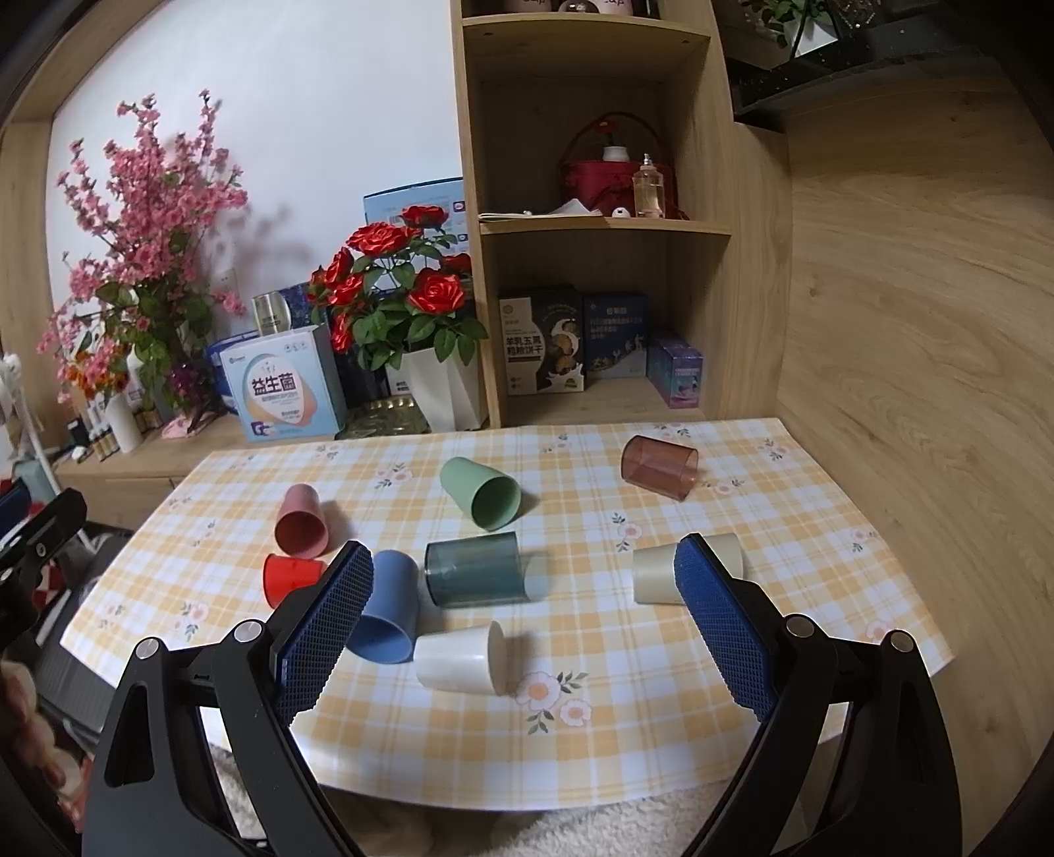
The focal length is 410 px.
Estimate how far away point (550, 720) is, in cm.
27.4
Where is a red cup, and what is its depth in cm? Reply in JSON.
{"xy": [302, 534], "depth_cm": 47.6}
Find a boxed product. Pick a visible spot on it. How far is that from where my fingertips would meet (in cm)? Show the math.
Where the fingertips would meet: at (524, 550), depth ~ 12.9 cm
Boxed product: at (539, 322), depth ~ 83.4 cm
Forward = object depth - fingertip depth = 83.4 - 12.9 = 70.5 cm
Right of the fingertips ~ 3.9 cm
Down from the fingertips ~ -27.9 cm
Straight-line distance = sqrt(forward**2 + right**2 + down**2) = sqrt(70.5**2 + 3.9**2 + (-27.9)**2) = 75.9 cm
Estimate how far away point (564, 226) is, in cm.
54.6
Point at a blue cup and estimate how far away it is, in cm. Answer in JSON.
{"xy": [386, 632], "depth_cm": 34.8}
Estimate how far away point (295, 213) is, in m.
0.845
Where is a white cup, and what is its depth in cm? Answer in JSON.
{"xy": [462, 662], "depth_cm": 27.9}
